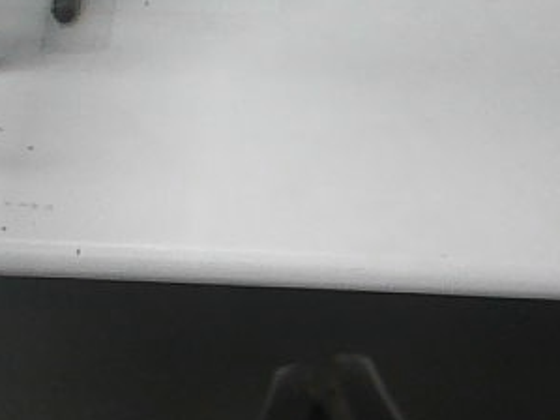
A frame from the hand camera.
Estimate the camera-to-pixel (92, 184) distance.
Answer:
38.7 centimeters
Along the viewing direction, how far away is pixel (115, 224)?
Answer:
38.0 centimeters
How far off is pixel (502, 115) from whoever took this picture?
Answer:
39.4 centimeters
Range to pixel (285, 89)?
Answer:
40.3 centimeters
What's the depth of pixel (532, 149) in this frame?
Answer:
38.7 centimeters
